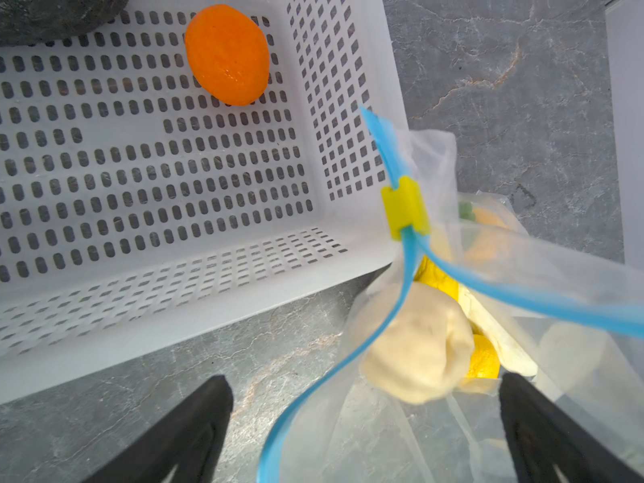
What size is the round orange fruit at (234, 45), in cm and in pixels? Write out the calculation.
Real size ≈ 5.8 cm
Edges: (202, 86), (254, 22)
Size in the image = √((254 − 202)² + (86 − 22)²) = 82 px
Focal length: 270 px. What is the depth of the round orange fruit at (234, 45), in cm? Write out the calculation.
Depth = focal length × real size / size in the image = 270 × 5.8 / 82 = 19.1 cm
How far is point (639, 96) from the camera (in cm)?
44.8
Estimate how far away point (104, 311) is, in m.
0.153
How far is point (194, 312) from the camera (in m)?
0.137
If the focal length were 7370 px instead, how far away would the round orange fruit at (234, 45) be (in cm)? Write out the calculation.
Depth = focal length × real size / size in the image = 7370 × 5.8 / 82 = 521.3 cm
